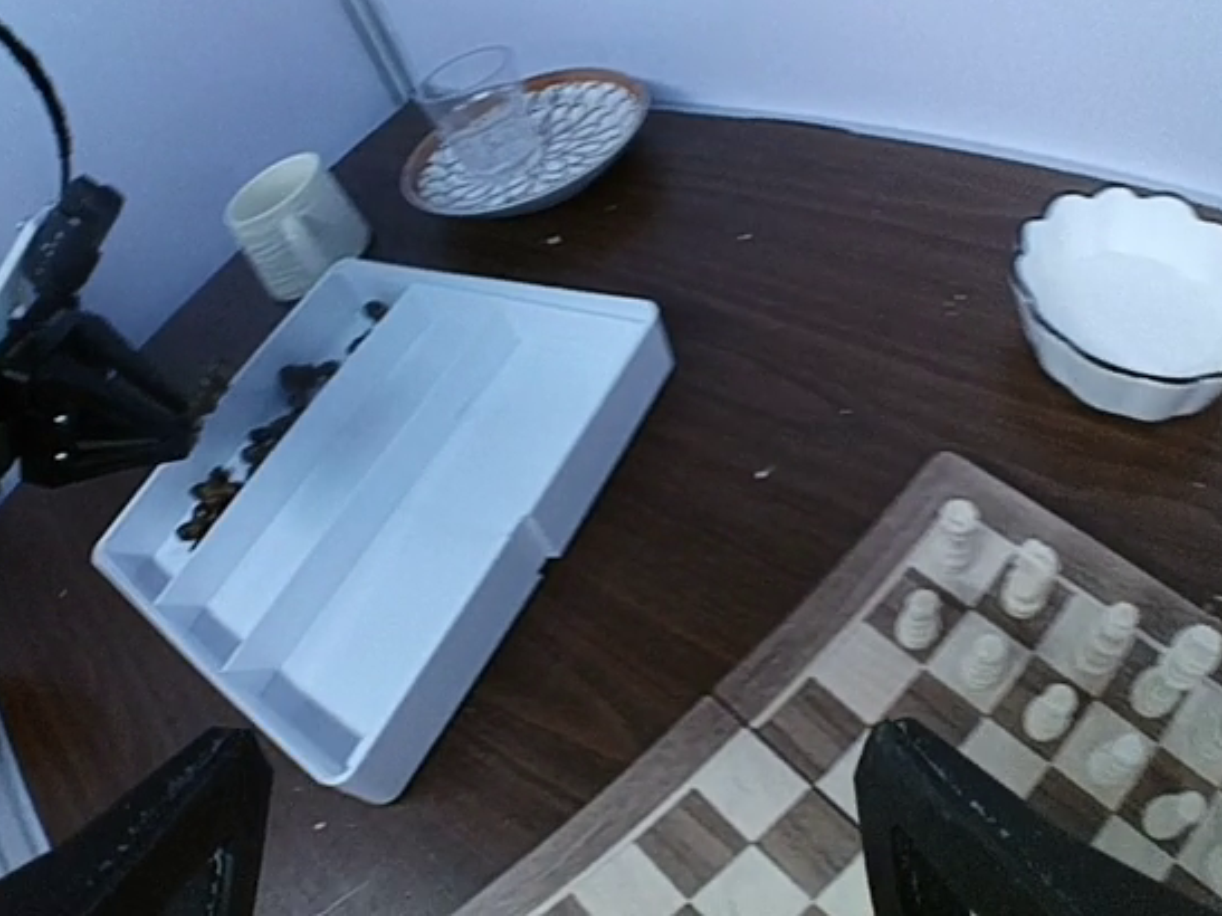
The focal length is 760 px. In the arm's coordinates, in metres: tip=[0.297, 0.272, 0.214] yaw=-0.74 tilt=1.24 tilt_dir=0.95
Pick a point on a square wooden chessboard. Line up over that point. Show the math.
Square wooden chessboard: pixel (731, 821)
Going straight down, the gripper lands at: (742, 893)
Offset right in the image ≈ -0.002 m
Offset up in the image ≈ 0.027 m
Image right, in the arm's axes = (cos(yaw), sin(yaw)) = (cos(-0.74), sin(-0.74)) = (0.738, -0.674)
Image up, in the arm's axes = (-sin(yaw), cos(yaw)) = (0.674, 0.738)
Move = offset right * image right + offset up * image up = -0.002 * (0.738, -0.674) + 0.027 * (0.674, 0.738) = (0.017, 0.021) m
Goal = tip + move = (0.297, 0.272) + (0.017, 0.021) = (0.314, 0.293) m
Length of the move = sqrt(0.017^2 + 0.021^2) = 0.027 m
Lined up to begin with (within 0.02 m)? 0.027 >= 0.02, so no
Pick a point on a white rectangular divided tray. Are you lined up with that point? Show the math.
White rectangular divided tray: pixel (354, 590)
Going straight down, the gripper lands at: (742, 893)
Offset right in the image ≈ -0.185 m
Offset up in the image ≈ 0.168 m
Image right, in the arm's axes = (cos(yaw), sin(yaw)) = (cos(-0.74), sin(-0.74)) = (0.738, -0.674)
Image up, in the arm's axes = (-sin(yaw), cos(yaw)) = (0.674, 0.738)
Move = offset right * image right + offset up * image up = -0.185 * (0.738, -0.674) + 0.168 * (0.674, 0.738) = (-0.023, 0.249) m
Goal = tip + move = (0.297, 0.272) + (-0.023, 0.249) = (0.274, 0.521) m
Length of the move = sqrt((-0.023)^2 + 0.249^2) = 0.250 m
Lined up (within 0.02 m)? 0.250 >= 0.02, so no
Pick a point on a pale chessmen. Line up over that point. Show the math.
Pale chessmen: pixel (1035, 568)
Going straight down, the gripper lands at: (742, 893)
Offset right in the image ≈ 0.118 m
Offset up in the image ≈ 0.079 m
Image right, in the arm's axes = (cos(yaw), sin(yaw)) = (cos(-0.74), sin(-0.74)) = (0.738, -0.674)
Image up, in the arm's axes = (-sin(yaw), cos(yaw)) = (0.674, 0.738)
Move = offset right * image right + offset up * image up = 0.118 * (0.738, -0.674) + 0.079 * (0.674, 0.738) = (0.140, -0.021) m
Goal = tip + move = (0.297, 0.272) + (0.140, -0.021) = (0.437, 0.251) m
Length of the move = sqrt(0.140^2 + (-0.021)^2) = 0.142 m
Lined up to begin with (within 0.02 m)? 0.142 >= 0.02, so no
